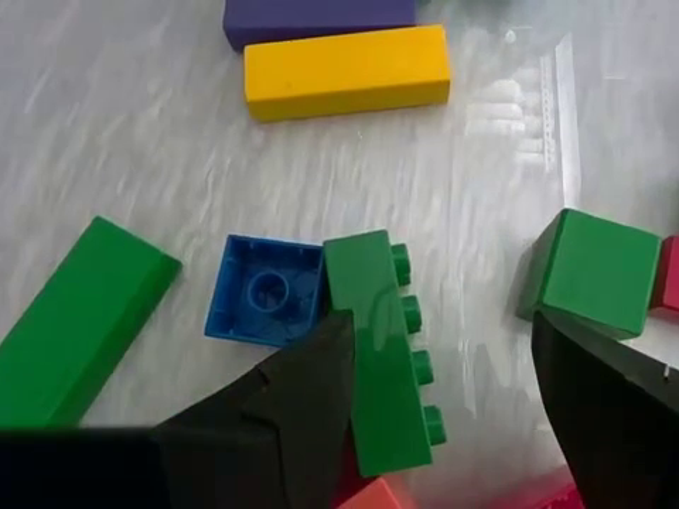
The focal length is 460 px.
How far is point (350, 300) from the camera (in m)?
0.128
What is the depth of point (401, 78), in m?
0.166
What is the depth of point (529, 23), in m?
0.190
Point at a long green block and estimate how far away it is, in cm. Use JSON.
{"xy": [382, 354], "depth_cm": 12.4}
